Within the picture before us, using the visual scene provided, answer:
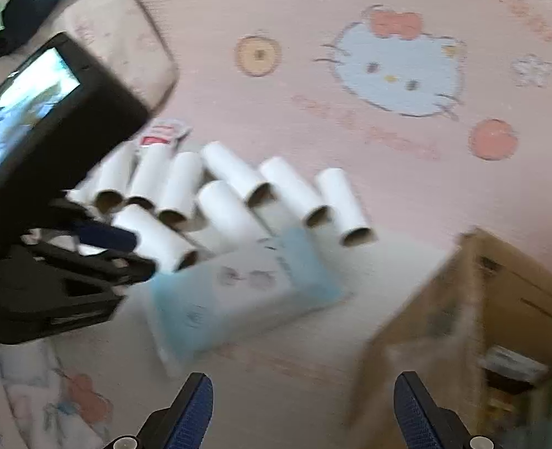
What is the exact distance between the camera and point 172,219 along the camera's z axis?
35.5 centimetres

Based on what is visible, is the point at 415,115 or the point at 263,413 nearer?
the point at 263,413

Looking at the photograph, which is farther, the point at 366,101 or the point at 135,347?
the point at 366,101

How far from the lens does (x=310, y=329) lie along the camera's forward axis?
313 millimetres

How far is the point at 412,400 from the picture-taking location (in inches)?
3.29

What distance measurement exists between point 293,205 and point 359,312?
13.7 centimetres

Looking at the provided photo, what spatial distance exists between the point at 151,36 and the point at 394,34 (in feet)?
1.153

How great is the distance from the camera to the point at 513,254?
0.187 m

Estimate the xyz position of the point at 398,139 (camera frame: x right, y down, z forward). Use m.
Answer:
(0.186, -0.138, 0.487)

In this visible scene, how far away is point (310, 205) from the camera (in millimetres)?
371

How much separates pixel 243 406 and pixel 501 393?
287 mm

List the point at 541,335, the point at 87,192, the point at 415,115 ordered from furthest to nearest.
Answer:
the point at 415,115 → the point at 87,192 → the point at 541,335

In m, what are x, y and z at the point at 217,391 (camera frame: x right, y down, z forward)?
(-0.053, 0.143, 0.261)

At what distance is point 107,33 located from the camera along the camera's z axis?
0.382 m

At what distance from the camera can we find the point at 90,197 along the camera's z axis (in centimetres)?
32.6

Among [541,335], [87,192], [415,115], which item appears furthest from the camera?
[415,115]

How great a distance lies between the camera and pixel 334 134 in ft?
1.632

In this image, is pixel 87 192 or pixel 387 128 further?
pixel 387 128

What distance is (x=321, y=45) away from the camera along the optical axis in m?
0.430

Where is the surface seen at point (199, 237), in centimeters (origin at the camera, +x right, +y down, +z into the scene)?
(-8.0, 1.2, 34.6)

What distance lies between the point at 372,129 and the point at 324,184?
153mm

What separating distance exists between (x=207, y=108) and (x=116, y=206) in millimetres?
219

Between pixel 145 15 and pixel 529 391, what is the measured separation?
71.4 centimetres
